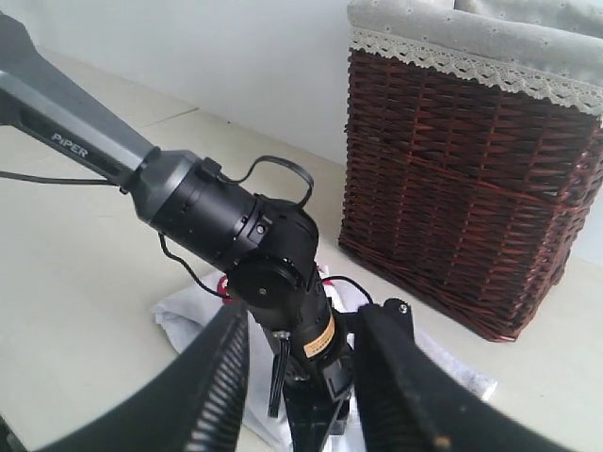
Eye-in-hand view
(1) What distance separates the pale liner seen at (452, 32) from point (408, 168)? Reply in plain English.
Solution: About 164 millimeters.
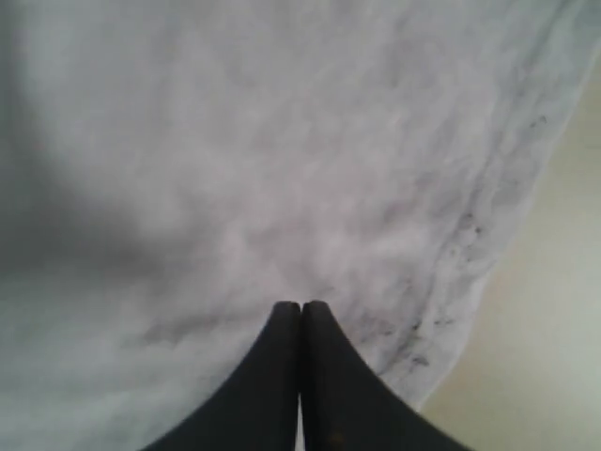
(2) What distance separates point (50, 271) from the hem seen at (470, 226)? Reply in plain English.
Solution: About 134 millimeters.
